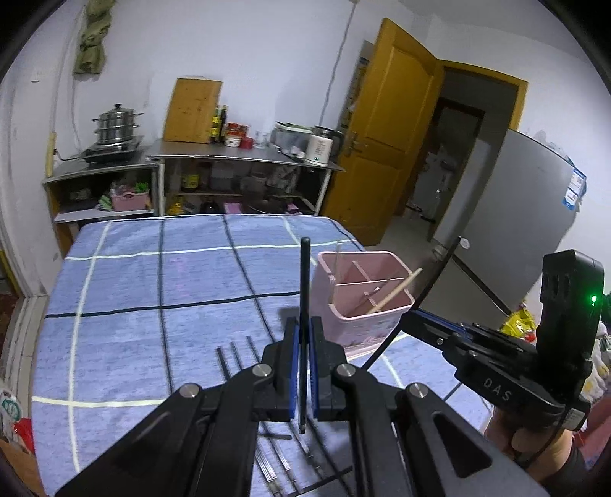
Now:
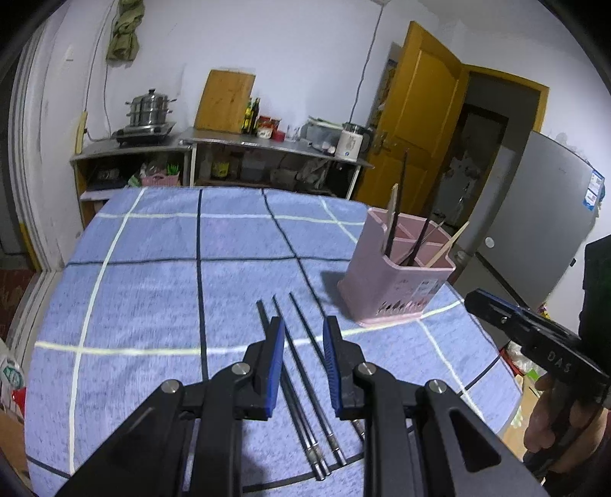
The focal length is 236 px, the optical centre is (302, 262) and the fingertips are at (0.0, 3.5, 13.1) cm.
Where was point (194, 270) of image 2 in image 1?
[158, 319]
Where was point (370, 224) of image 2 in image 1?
[320, 271]
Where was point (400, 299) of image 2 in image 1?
[354, 339]
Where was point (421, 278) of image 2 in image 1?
[375, 321]
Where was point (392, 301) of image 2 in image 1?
[346, 342]
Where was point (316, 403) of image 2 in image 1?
[273, 443]
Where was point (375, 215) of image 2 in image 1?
[324, 263]
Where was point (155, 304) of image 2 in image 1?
[127, 357]
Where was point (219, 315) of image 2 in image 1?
[184, 365]
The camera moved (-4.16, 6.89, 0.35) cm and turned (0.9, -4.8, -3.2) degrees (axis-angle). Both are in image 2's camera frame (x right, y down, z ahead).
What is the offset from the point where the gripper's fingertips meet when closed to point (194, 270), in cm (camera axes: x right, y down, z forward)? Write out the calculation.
Same point in image 1: (158, 319)
Lens distortion: too large to triangulate
Depth ≈ 32.1 cm
Right of the camera ≈ -15.8 cm
Down from the camera ≈ 1.1 cm
From the fingertips = (right, down, depth) − fingertips = (-15.8, 1.1, 32.1) − (0.0, 3.5, 13.1) = (-15.8, -2.4, 19.0) cm
Between the fingers? no
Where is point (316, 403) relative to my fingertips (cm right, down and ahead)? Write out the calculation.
Same point in image 1: (273, 443)
Lens distortion: too large to triangulate
Depth ≈ 21.5 cm
Right of the camera ≈ 1.5 cm
Down from the camera ≈ 14.7 cm
From the fingertips = (right, down, depth) − fingertips = (1.5, 14.7, 21.5) − (0.0, 3.5, 13.1) = (1.5, 11.2, 8.4) cm
Between the fingers? no
